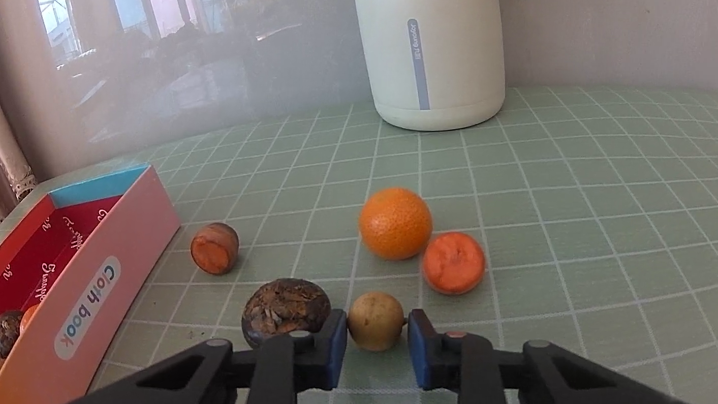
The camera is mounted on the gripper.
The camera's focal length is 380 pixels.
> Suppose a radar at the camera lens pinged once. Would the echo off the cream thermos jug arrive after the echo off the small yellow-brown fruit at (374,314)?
yes
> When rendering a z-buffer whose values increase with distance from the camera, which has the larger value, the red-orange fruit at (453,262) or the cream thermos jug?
the cream thermos jug
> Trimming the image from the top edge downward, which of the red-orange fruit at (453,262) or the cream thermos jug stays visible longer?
the red-orange fruit
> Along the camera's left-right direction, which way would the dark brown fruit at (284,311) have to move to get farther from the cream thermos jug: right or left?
left
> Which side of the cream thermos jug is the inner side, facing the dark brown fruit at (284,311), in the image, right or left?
left
